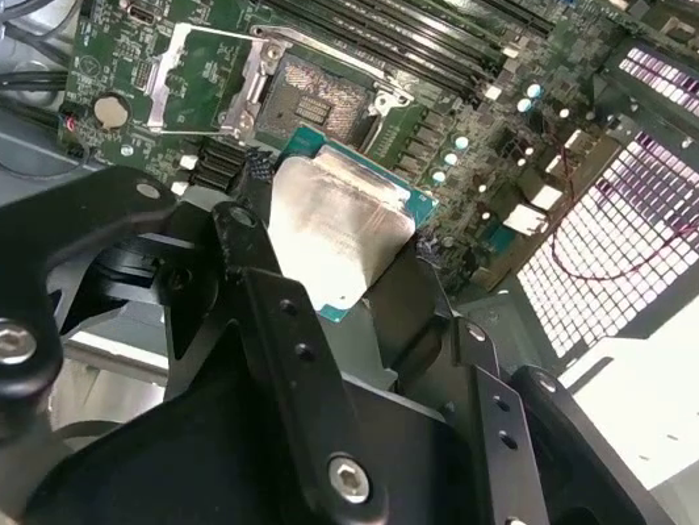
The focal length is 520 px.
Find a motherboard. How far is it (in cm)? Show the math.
Location: (444, 59)
Edges: (63, 115), (599, 115)
Size in the image = 599 - 63 = 536 px
Actual size ≈ 31.8 cm
Distance from the camera = focal length × actual size / size in the image = 520 × 31.8 / 536 = 30.9 cm
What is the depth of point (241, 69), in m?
0.306
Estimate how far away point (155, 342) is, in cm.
24.5
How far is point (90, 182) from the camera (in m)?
0.095
